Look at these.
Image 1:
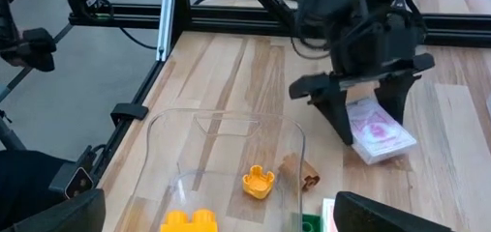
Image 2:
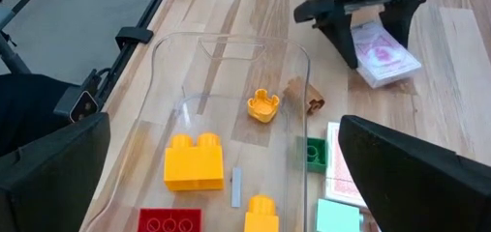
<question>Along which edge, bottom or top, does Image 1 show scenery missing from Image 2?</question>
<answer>top</answer>
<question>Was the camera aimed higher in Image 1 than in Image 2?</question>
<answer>yes</answer>
